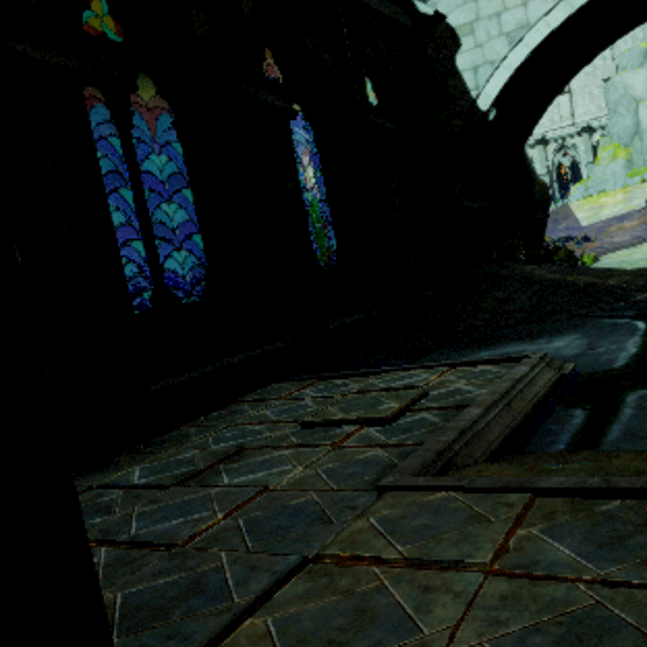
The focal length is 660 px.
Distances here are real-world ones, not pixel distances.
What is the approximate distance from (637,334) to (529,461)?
15.5 feet

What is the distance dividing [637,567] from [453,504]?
3.13 feet

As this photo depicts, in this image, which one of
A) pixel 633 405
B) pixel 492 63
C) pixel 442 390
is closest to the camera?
pixel 633 405

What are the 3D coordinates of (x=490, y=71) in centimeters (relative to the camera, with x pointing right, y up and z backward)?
(341, 510, -1351)

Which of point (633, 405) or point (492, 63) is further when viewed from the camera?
point (492, 63)

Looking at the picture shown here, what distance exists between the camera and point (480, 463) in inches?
150

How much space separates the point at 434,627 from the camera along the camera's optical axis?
86.0 inches

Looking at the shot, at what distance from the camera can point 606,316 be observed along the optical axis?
9.88 m

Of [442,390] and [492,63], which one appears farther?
[492,63]

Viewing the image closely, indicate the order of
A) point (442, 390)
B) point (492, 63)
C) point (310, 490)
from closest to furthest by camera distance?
point (310, 490)
point (442, 390)
point (492, 63)

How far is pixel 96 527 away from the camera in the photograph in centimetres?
383

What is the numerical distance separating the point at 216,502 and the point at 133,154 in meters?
4.79

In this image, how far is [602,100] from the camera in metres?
46.6

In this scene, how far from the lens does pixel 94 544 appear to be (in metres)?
3.63

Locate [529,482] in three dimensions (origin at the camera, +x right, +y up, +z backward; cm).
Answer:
(98, -75, -311)

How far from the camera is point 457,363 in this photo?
664cm

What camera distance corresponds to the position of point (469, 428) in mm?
4348

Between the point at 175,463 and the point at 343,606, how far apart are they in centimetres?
279

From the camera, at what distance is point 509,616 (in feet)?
7.06

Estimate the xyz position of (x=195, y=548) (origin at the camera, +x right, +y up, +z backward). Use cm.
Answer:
(-61, -109, -321)

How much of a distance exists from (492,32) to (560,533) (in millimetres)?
12885

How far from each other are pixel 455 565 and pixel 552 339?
22.6 feet
